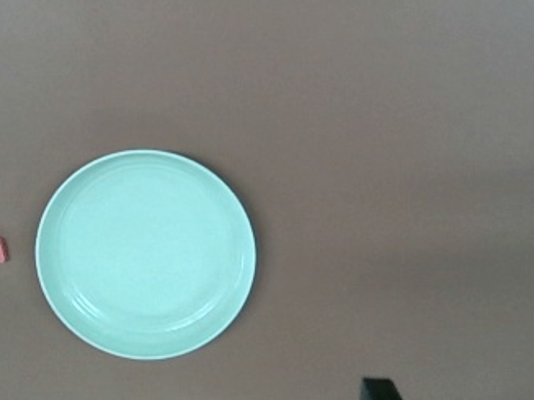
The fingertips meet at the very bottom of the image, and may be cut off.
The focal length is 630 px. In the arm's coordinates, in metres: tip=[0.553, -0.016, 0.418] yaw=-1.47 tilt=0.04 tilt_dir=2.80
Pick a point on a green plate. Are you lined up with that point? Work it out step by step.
Green plate: pixel (147, 252)
Where the gripper would land: (212, 159)
Offset right in the image ≈ -0.062 m
Offset up in the image ≈ -0.087 m
Image right, in the arm's axes = (cos(yaw), sin(yaw)) = (cos(-1.47), sin(-1.47)) = (0.101, -0.995)
Image up, in the arm's axes = (-sin(yaw), cos(yaw)) = (0.995, 0.101)
Move = offset right × image right + offset up × image up = -0.062 × (0.101, -0.995) + (-0.087) × (0.995, 0.101) = (-0.093, 0.053) m
Target = tip + move = (0.553, -0.016) + (-0.093, 0.053) = (0.460, 0.037) m
Length of the move = √((-0.093)² + 0.053²) = 0.107 m
Lined up (within 0.02 m)? 0.107 ≥ 0.02, so no
